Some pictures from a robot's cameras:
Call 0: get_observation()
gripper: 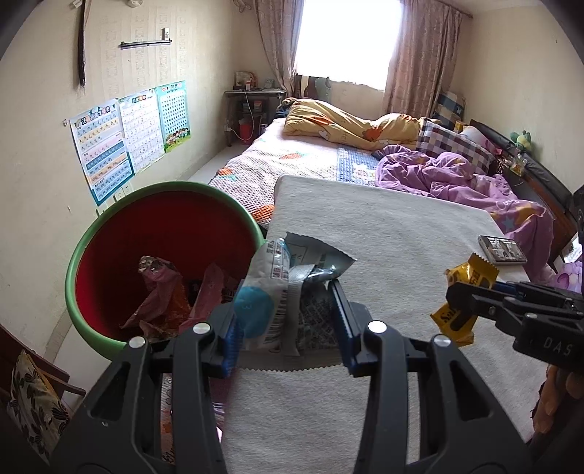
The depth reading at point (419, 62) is 1.783 meters.
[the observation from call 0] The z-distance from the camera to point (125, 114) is 1.027 meters.
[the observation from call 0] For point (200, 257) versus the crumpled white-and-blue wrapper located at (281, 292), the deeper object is point (200, 257).
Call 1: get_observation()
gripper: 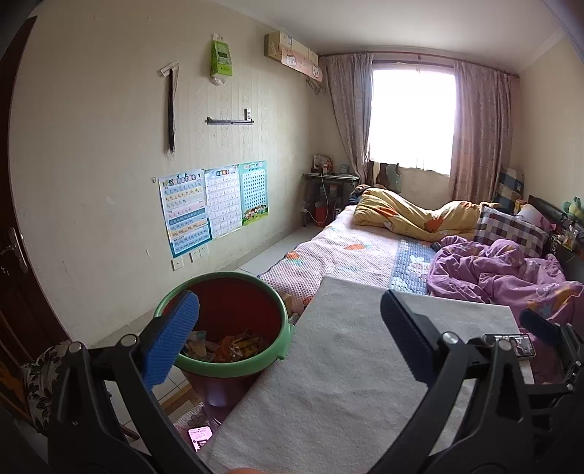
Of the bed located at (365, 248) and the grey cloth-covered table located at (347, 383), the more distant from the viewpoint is the bed.
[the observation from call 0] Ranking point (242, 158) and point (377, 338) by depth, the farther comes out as point (242, 158).
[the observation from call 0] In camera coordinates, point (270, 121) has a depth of 2.629 meters.
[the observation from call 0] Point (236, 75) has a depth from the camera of 2.323 meters.
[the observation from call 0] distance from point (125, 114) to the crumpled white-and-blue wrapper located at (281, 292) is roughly 1.616 meters
